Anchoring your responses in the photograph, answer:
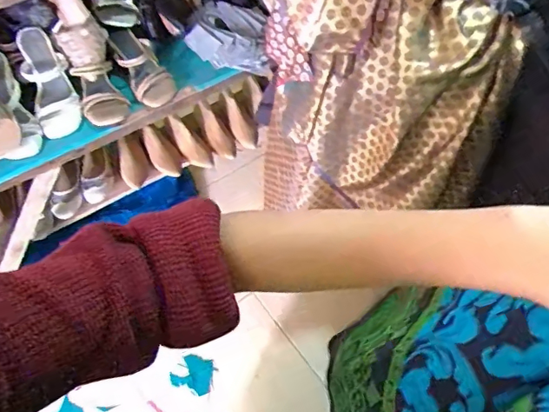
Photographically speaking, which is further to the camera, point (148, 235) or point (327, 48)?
point (327, 48)

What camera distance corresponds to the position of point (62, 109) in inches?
37.68

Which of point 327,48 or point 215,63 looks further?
point 215,63

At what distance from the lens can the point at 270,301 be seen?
133.6 cm

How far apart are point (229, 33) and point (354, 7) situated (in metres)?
0.366

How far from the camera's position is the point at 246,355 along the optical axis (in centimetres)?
131.2

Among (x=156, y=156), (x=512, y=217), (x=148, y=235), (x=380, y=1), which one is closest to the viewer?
(x=512, y=217)

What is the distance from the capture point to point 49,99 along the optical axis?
973mm

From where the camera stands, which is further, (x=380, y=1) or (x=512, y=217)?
(x=380, y=1)

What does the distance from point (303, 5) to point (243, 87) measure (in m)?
0.740

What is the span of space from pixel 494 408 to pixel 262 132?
116.4 centimetres

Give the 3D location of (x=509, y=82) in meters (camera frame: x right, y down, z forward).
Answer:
(0.373, -0.196, 0.779)

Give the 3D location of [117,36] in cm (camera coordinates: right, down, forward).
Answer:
(-32.7, -35.4, 102.4)

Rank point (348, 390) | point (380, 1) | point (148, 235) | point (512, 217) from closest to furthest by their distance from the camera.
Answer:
point (512, 217) → point (148, 235) → point (348, 390) → point (380, 1)

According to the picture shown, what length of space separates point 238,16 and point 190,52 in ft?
0.442

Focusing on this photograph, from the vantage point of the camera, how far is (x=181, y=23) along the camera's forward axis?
107.7 cm

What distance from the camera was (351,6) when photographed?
0.767 m

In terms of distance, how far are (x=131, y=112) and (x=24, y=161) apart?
0.222 meters

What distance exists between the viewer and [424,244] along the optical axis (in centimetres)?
29.6

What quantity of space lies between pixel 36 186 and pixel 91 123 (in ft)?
0.551

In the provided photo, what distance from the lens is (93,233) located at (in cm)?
32.0

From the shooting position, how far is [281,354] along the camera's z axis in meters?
1.303

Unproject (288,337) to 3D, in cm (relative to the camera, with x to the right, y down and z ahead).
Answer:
(3.8, 35.3, 131.7)
